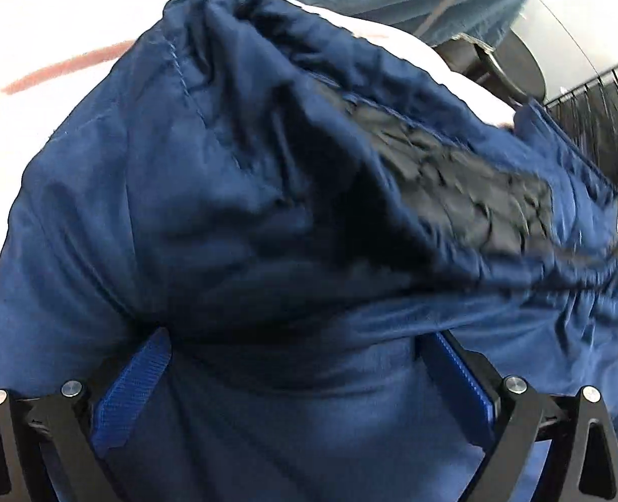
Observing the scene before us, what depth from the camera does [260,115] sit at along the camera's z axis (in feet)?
0.282

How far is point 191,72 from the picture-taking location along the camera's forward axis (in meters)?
0.088

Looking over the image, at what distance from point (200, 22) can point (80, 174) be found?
0.228 feet

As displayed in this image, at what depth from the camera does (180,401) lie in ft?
0.306

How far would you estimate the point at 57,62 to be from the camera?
12.8cm

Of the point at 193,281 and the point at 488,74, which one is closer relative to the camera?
the point at 193,281

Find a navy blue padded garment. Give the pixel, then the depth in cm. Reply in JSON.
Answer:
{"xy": [246, 206], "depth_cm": 8.2}

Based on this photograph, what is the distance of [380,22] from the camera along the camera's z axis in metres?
0.508

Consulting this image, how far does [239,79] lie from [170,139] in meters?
0.029

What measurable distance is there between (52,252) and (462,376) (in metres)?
0.131

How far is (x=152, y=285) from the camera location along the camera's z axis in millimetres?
87

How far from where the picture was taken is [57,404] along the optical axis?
5.0 cm

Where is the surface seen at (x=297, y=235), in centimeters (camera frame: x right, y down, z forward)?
(-0.3, -0.4, 8.6)

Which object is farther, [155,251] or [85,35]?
[85,35]

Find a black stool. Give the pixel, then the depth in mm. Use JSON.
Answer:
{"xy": [514, 65], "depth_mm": 622}

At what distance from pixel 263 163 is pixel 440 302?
0.075m

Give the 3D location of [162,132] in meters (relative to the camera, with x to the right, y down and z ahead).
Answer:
(-0.046, -0.036, 0.084)

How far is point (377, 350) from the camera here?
95 millimetres

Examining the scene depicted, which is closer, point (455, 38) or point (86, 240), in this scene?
point (86, 240)
